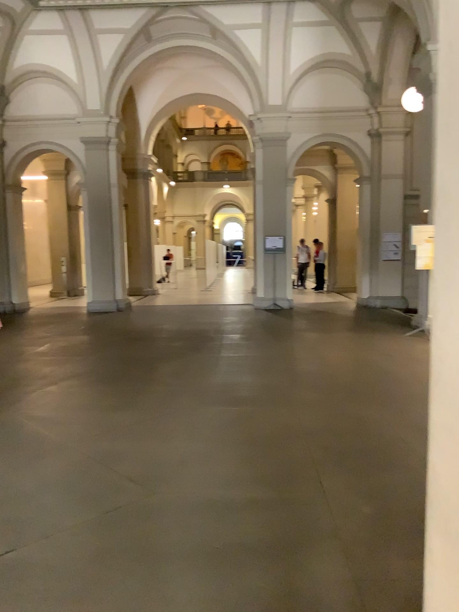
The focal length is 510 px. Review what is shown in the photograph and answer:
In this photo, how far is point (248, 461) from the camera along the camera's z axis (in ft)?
11.4

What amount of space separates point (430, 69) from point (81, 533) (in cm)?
257

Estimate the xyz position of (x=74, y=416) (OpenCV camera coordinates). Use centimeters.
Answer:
(-135, 102, 446)

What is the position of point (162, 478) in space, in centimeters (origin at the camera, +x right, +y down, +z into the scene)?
(-42, 113, 321)

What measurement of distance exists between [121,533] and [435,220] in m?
2.31

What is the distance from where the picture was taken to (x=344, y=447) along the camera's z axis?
12.1ft

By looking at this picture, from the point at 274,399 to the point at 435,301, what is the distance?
13.0 feet

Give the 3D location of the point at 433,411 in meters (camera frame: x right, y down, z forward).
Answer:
(0.41, 0.22, 1.02)

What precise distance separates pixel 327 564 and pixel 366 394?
2.78m

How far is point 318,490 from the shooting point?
303 centimetres

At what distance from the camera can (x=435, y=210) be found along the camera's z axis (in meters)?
0.97

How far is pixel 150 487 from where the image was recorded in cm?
309

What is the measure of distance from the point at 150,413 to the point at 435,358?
3.78 m

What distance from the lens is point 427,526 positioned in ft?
3.37

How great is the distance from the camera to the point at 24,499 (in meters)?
2.98

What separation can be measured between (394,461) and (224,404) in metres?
1.74

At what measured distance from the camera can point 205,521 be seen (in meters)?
2.70

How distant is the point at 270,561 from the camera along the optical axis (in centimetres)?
235
